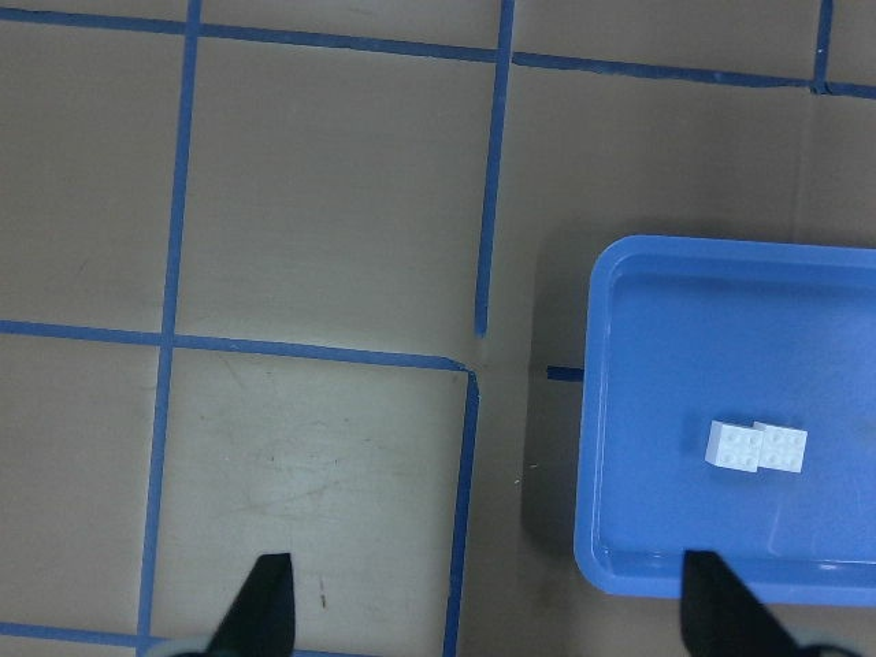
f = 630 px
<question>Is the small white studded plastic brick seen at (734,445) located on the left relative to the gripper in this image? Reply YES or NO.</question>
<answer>NO</answer>
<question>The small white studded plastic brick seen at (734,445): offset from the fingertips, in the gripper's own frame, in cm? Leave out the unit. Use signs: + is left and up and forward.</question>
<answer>-20.6, -6.5, 31.4</answer>
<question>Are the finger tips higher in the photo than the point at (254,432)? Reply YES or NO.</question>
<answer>NO</answer>
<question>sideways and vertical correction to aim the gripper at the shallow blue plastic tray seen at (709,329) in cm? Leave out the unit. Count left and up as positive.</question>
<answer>-19.4, 2.1</answer>
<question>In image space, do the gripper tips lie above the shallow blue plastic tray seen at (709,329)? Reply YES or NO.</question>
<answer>NO</answer>
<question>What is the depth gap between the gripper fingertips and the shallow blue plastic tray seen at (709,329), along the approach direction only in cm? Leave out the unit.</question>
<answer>34.1</answer>
